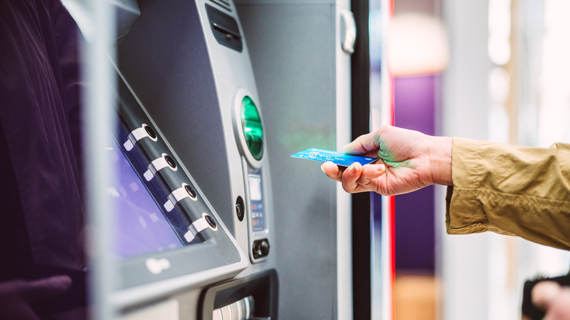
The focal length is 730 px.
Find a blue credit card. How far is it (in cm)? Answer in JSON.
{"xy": [332, 157], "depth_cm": 74.0}
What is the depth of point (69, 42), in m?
0.66
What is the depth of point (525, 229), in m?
0.76
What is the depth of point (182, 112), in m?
0.75
